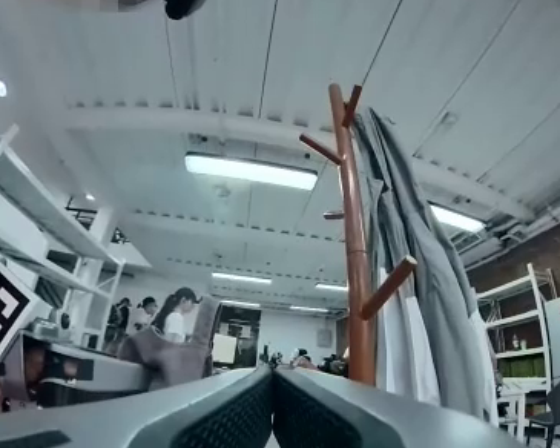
* **the surface at 344,161 z distance from camera (meters):** 0.41
* **the surface at 451,198 depth (from camera) (meters):** 2.48
* **camera-to-surface at 241,187 distance (meters):** 2.73
* **the surface at 416,393 compared to the surface at 97,115, nearer:** surface at 416,393
* **3D distance between the surface at 97,115 and the surface at 451,198 (meters):** 3.93
